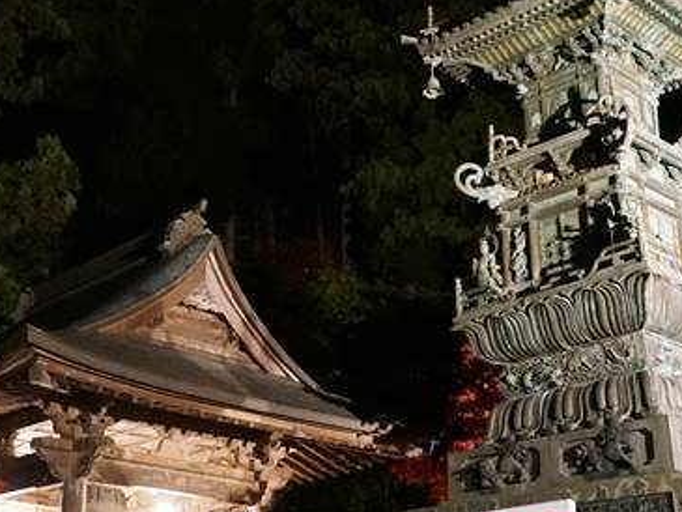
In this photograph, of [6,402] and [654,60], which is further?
[6,402]

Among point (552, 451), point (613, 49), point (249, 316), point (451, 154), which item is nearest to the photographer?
point (552, 451)

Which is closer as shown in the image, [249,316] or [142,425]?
[142,425]

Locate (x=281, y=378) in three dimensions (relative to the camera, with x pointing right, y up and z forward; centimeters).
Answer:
(-73, -150, 1254)

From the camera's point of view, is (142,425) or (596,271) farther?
(142,425)

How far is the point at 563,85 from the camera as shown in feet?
26.0

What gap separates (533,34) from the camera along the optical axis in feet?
25.9

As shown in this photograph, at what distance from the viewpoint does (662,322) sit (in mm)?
6615

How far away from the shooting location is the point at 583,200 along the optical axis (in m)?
7.32

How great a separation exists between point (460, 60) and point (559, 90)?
2.95 feet

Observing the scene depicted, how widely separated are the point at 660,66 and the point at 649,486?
3.74m

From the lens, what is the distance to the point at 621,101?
297 inches

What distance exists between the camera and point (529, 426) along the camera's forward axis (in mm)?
6817

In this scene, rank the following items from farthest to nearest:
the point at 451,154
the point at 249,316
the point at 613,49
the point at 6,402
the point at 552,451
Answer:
the point at 451,154 > the point at 249,316 > the point at 6,402 > the point at 613,49 > the point at 552,451

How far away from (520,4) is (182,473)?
6052 millimetres

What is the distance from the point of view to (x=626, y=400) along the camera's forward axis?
6384 millimetres

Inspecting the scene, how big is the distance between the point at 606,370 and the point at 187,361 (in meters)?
5.93

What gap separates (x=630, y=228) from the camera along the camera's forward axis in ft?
22.6

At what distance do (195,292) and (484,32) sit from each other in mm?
5557

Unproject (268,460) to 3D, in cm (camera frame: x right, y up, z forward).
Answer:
(-80, -222, 1117)

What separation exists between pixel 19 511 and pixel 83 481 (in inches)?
142

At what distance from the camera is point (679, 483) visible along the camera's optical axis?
568 cm

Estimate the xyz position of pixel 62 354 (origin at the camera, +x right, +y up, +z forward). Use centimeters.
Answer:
(-240, -85, 874)
